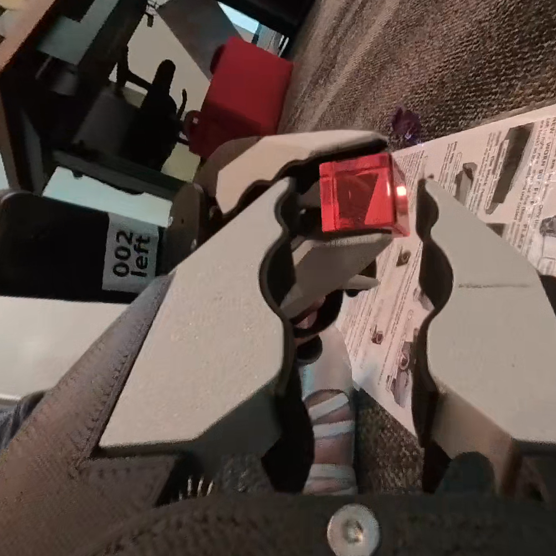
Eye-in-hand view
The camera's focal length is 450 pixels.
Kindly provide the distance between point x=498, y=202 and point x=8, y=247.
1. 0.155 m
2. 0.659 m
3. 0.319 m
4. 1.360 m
3. 0.319 m

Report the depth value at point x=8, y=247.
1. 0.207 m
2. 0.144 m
1. 0.207 m

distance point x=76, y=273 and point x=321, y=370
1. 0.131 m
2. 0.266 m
2. 0.266 m

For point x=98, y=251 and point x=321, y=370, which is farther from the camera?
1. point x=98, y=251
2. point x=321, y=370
2. point x=321, y=370

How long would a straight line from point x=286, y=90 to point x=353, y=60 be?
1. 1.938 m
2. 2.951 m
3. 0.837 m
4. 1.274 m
3. 0.837 m

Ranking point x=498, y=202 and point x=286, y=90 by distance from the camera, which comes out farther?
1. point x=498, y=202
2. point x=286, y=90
2. point x=286, y=90

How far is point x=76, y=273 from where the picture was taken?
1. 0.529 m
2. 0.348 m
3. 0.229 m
3. 0.229 m

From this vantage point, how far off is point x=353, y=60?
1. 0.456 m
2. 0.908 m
2. 0.908 m

